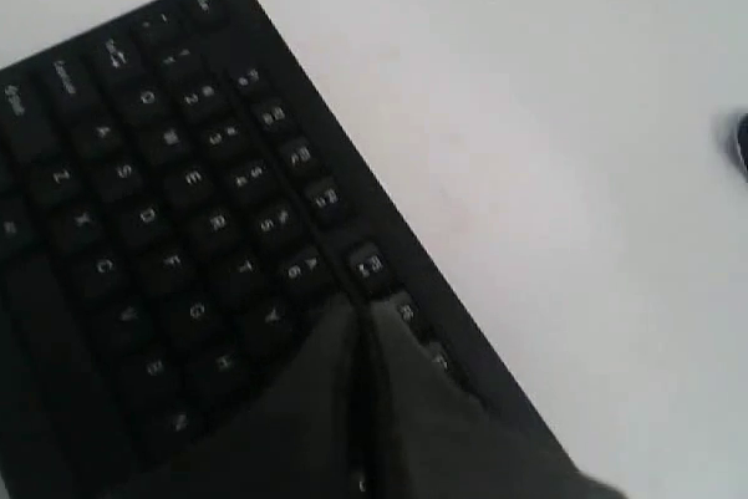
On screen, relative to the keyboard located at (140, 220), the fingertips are lower.
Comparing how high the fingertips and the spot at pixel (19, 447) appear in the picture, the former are higher.
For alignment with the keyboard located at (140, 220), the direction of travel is left.
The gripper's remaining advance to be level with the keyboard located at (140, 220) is 0.090 metres.
